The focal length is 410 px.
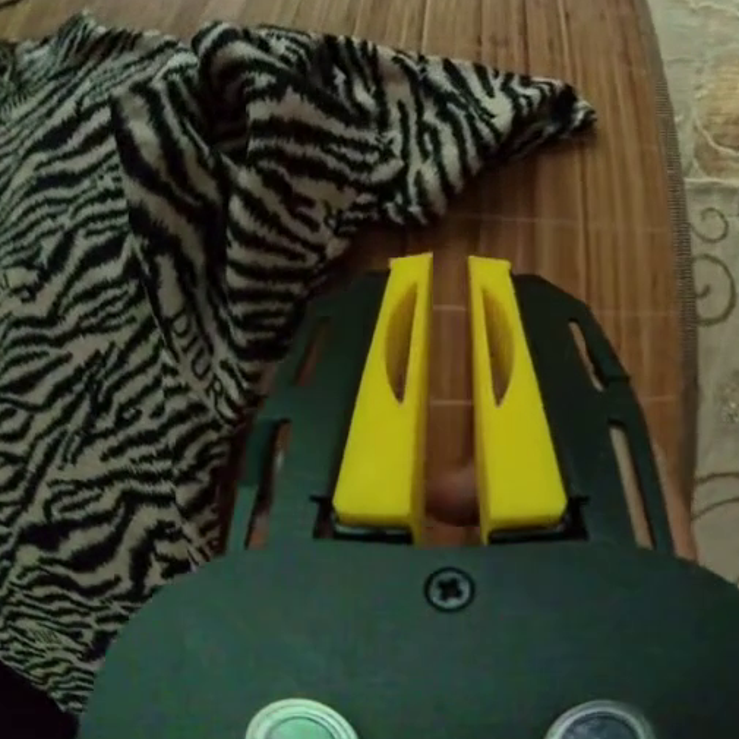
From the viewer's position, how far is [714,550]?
0.706ft

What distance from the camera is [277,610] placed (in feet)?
0.175

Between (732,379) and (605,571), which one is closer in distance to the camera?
(605,571)

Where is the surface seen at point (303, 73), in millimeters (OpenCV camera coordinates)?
(-45, -162, 193)

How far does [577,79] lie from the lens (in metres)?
0.212

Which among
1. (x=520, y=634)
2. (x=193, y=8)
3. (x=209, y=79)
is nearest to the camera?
(x=520, y=634)

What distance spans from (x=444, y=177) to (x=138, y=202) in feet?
0.568

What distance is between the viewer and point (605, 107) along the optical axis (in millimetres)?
210

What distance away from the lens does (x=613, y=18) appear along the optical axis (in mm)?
200

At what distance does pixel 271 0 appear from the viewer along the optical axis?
0.234 m

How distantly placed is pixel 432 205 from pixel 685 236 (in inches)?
6.95

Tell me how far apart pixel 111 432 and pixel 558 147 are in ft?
1.172

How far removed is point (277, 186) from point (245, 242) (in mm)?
34

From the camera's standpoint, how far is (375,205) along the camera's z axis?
22.3 centimetres

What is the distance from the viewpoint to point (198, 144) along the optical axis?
20.5 centimetres

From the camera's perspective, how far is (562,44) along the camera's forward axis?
0.211m

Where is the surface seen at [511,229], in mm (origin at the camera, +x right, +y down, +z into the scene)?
(85, -85, 227)

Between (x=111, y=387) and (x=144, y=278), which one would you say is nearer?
(x=144, y=278)

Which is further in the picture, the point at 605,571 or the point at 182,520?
the point at 182,520

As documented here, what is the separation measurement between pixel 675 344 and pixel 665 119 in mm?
168

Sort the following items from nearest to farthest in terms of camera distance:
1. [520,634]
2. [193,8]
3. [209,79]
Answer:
1. [520,634]
2. [209,79]
3. [193,8]

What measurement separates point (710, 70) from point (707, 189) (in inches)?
4.24

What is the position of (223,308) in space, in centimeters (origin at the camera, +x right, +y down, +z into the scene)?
(-8.5, -3.2, 23.0)
